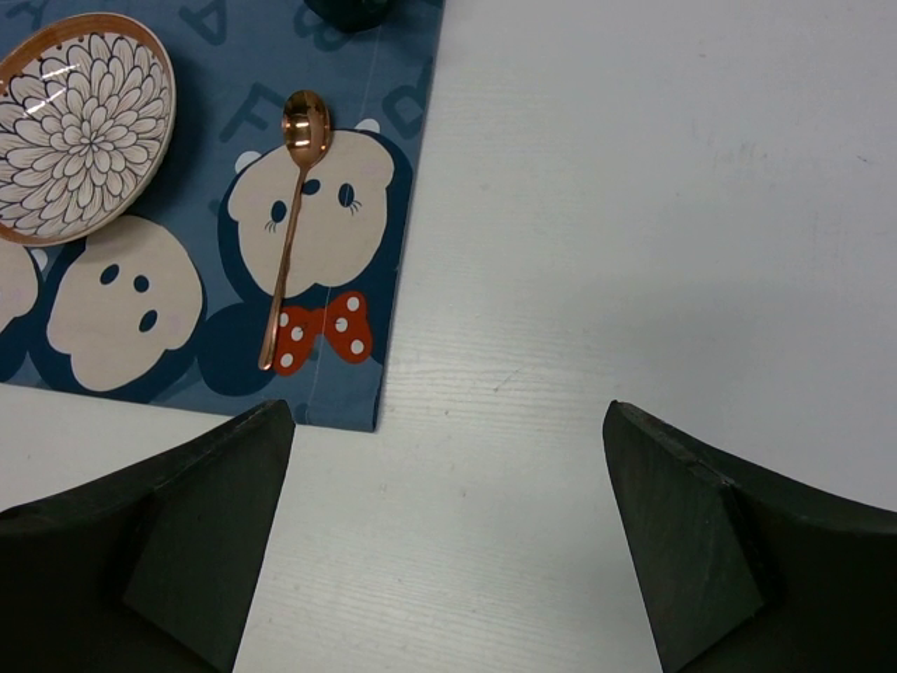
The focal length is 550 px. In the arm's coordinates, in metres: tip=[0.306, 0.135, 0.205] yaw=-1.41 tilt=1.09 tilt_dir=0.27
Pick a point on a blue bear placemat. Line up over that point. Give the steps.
Blue bear placemat: pixel (145, 311)
Spot straight below the gripper: (519, 438)
Offset right in the picture ≈ -0.283 m
Offset up in the picture ≈ 0.099 m
Picture right, in the arm's axes = (cos(yaw), sin(yaw)) = (cos(-1.41), sin(-1.41)) = (0.160, -0.987)
Picture up, in the arm's axes = (-sin(yaw), cos(yaw)) = (0.987, 0.160)
Move = offset right * picture right + offset up * picture up = -0.283 * (0.160, -0.987) + 0.099 * (0.987, 0.160) = (0.052, 0.295) m
New position = tip + move = (0.306, 0.135) + (0.052, 0.295) = (0.358, 0.430) m
Distance to move = sqrt(0.052^2 + 0.295^2) = 0.300 m
Lined up before moving (within 0.02 m)? 0.300 >= 0.02, so no
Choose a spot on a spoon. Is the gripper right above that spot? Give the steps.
Spoon: pixel (303, 125)
Spot straight below the gripper: (519, 438)
Offset right in the picture ≈ -0.147 m
Offset up in the picture ≈ 0.225 m
Picture right, in the arm's axes = (cos(yaw), sin(yaw)) = (cos(-1.41), sin(-1.41)) = (0.160, -0.987)
Picture up, in the arm's axes = (-sin(yaw), cos(yaw)) = (0.987, 0.160)
Move = offset right * picture right + offset up * picture up = -0.147 * (0.160, -0.987) + 0.225 * (0.987, 0.160) = (0.199, 0.181) m
New position = tip + move = (0.306, 0.135) + (0.199, 0.181) = (0.505, 0.316) m
Distance to move = sqrt(0.199^2 + 0.181^2) = 0.269 m
Lined up (within 0.02 m)? 0.269 >= 0.02, so no
